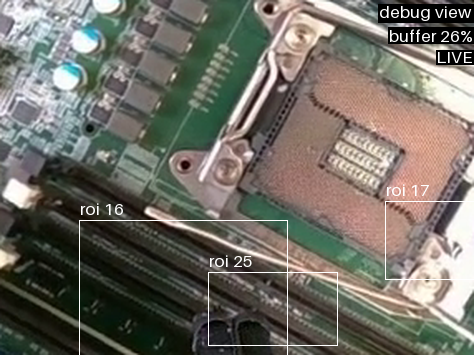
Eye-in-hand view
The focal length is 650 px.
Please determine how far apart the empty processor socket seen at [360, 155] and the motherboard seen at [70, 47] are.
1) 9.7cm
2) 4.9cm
1
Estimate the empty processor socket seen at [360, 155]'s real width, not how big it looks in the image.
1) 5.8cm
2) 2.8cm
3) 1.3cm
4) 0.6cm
1
